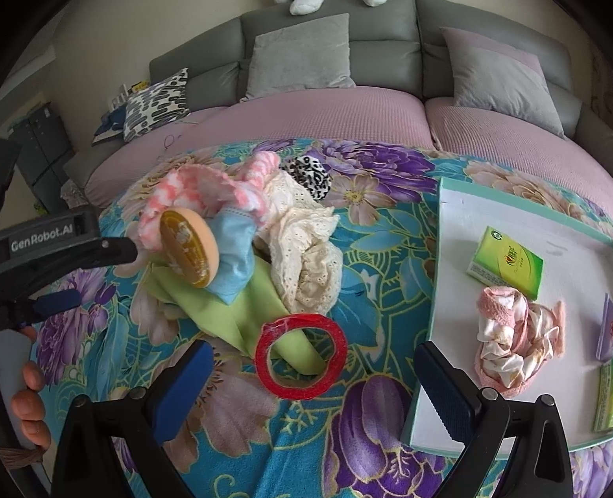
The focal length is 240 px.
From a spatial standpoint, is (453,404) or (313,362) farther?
(313,362)

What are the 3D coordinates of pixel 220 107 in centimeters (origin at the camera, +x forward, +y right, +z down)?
(95.0, -40.2, -67.3)

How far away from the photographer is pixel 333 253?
0.185 meters

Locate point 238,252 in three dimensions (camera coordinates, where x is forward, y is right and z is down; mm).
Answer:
(139, -40, 2)

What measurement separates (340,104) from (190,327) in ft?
1.845

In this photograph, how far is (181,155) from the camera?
470 mm

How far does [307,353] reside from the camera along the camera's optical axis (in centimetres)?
14.5

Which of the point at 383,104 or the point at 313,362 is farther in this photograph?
the point at 383,104

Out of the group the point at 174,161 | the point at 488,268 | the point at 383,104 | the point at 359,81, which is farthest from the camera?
the point at 359,81

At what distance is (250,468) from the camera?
0.337 ft

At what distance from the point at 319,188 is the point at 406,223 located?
0.093 metres

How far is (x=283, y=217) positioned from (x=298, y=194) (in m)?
0.063

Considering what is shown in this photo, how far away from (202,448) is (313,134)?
466 mm

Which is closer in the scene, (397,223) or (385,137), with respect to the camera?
(397,223)

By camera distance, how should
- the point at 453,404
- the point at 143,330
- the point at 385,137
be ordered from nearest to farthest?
the point at 453,404, the point at 143,330, the point at 385,137

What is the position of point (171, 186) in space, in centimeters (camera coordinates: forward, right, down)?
(18.1, -11.5, -5.6)

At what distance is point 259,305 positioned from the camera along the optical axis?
0.158m

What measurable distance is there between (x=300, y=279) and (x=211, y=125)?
64.3 cm

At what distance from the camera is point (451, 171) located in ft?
0.876

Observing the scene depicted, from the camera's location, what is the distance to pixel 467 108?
487 mm

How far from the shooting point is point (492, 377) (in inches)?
3.97

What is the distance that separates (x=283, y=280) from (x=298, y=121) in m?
0.430

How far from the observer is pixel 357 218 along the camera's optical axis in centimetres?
23.4
